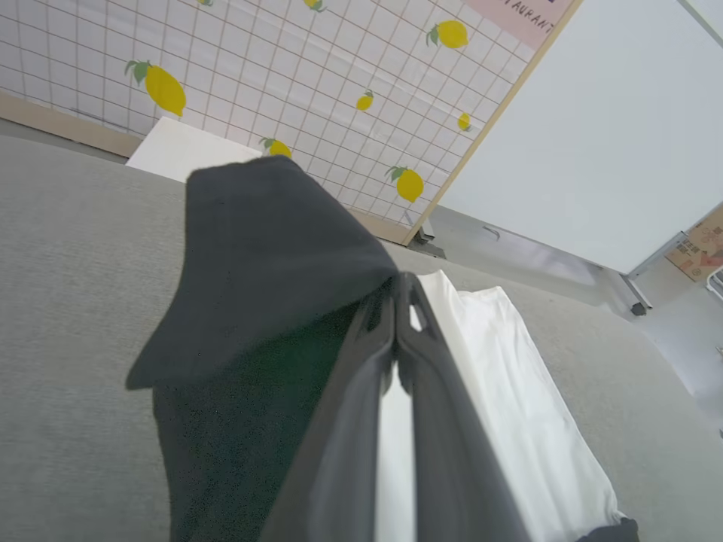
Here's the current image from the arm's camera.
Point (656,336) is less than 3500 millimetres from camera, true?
Yes.
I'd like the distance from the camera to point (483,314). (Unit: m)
0.458 metres.
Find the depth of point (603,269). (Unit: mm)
1776 millimetres.
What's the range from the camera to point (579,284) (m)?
1.546 metres.
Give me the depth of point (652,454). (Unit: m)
0.434 metres.
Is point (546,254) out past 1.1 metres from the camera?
Yes.
